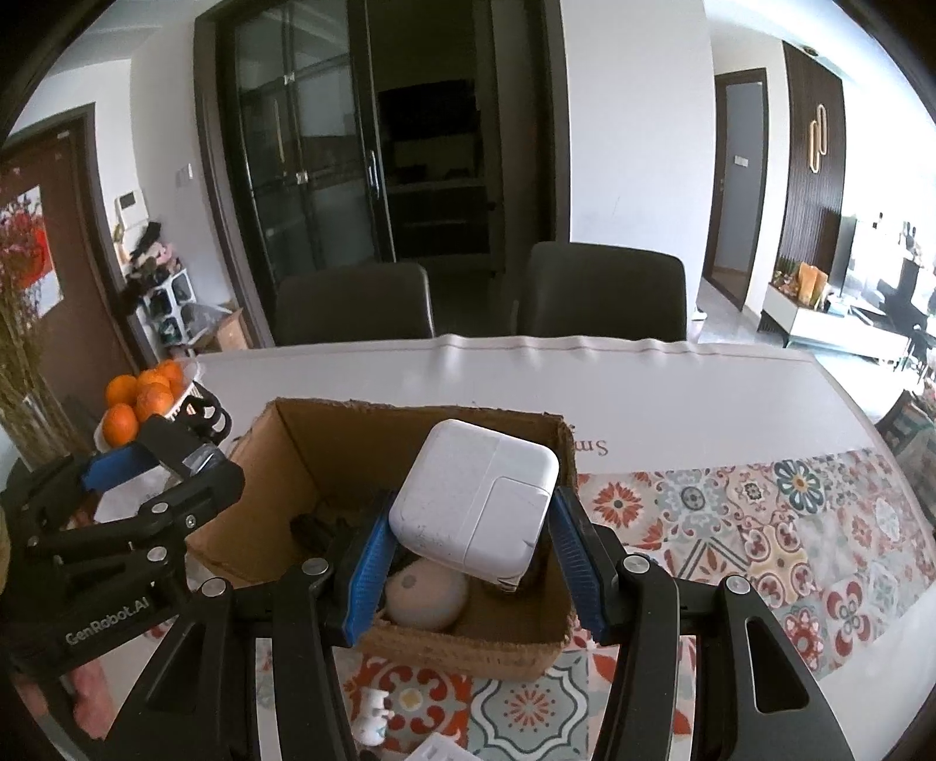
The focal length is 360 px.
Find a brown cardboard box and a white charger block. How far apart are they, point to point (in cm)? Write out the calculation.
Brown cardboard box: pixel (303, 453), depth ~ 29.4 cm
White charger block: pixel (472, 500), depth ~ 10.0 cm
Gap across the image ~ 15.2 cm
Depth gap = 29.4 - 10.0 = 19.4 cm
Straight-line distance = sqrt(gap across the image**2 + depth gap**2) = sqrt(15.2**2 + 19.4**2) = 24.6 cm
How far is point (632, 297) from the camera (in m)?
0.698
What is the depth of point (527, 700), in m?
0.203
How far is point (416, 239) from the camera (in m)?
2.772
